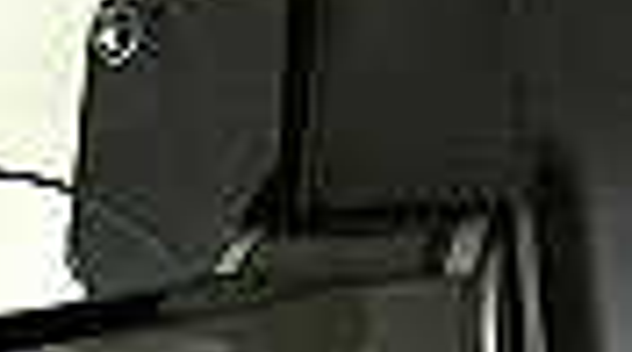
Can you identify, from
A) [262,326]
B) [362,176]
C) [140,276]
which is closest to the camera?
[262,326]

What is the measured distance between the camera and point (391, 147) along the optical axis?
19.33 inches

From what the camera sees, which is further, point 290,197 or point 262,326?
point 290,197

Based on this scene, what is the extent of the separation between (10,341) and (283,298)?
0.296 feet

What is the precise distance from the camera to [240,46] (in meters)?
0.545

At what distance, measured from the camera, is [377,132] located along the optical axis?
19.68 inches

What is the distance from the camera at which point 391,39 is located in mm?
511

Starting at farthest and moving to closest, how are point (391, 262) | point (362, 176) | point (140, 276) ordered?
point (140, 276) → point (362, 176) → point (391, 262)

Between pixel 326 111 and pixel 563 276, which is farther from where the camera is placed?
pixel 326 111

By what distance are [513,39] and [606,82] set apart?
0.285 ft

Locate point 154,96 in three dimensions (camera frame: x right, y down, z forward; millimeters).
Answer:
(-138, -70, 588)

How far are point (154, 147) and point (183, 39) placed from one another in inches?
3.79

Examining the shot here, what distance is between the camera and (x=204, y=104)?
558 mm

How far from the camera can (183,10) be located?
1.911ft

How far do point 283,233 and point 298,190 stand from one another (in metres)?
0.101

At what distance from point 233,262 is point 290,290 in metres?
0.145

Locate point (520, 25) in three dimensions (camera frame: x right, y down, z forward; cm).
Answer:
(13.5, -10.0, 40.8)

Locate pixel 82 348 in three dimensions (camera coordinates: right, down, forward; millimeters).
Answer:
(-62, 46, 192)

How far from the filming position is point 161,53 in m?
0.589

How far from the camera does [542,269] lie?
1.254ft

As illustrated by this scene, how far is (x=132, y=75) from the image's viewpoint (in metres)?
0.603

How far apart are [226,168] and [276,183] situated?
5.1 cm

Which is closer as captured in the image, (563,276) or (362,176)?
(563,276)
